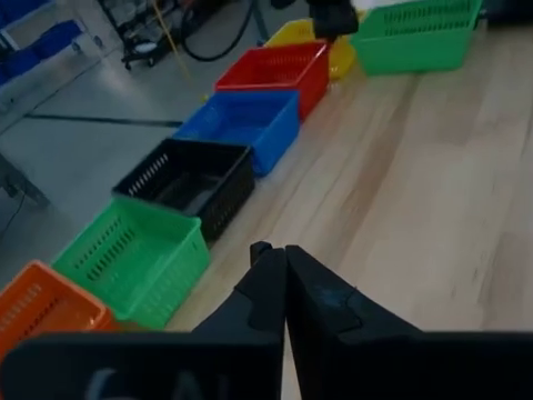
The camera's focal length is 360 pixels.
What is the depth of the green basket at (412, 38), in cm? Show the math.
True size ≈ 15.2 cm
Opposite edges: (351, 40), (470, 32)
Size in pixels = √((470 - 351)² + (40 - 32)²) = 119 px
Depth = focal length · true size / size in pixels = 360 · 15.2 / 119 = 46.0 cm
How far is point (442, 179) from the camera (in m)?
0.35
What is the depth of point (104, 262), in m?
0.42
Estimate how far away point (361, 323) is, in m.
0.06
